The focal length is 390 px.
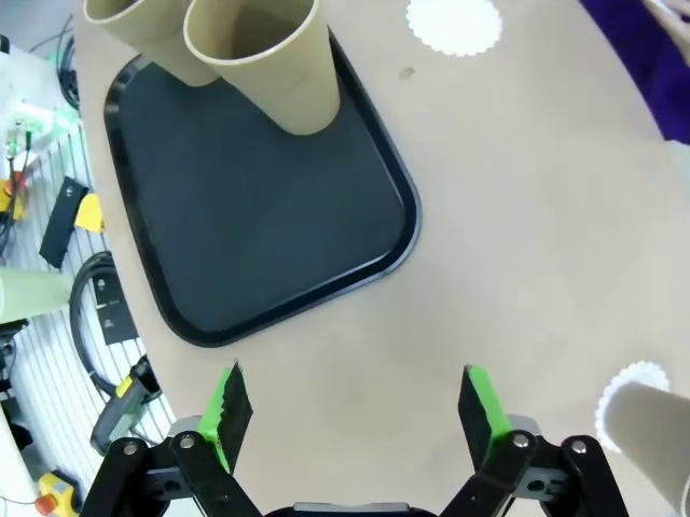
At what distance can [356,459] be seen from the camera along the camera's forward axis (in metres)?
0.34

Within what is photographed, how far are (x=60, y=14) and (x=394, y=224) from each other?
34.98 inches

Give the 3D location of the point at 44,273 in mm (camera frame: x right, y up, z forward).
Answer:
(-489, -6, 491)

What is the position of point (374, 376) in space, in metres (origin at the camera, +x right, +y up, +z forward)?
(0.021, -0.095, 0.336)

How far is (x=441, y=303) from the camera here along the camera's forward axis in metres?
0.33

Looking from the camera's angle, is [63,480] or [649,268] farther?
[63,480]

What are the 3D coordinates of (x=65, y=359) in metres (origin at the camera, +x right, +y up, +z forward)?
(-0.493, -0.156, 0.538)

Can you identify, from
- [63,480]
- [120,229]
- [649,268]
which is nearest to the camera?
[649,268]

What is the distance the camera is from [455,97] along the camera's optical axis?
0.33m

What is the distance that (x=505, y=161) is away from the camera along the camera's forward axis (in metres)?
0.33

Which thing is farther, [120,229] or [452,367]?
[120,229]

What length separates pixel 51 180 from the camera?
1.796 ft

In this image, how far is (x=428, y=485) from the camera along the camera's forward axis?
12.94 inches

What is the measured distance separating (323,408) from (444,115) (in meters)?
0.29

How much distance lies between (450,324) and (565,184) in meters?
0.17

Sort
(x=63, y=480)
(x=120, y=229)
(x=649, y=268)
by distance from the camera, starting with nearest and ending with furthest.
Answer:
(x=649, y=268), (x=120, y=229), (x=63, y=480)

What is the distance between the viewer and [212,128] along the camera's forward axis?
1.155 feet

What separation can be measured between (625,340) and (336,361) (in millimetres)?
280

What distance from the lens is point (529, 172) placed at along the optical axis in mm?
322

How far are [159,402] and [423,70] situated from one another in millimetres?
554

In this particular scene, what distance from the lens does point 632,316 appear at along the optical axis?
1.010 feet

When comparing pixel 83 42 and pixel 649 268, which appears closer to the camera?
pixel 649 268

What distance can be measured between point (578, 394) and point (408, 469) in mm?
176
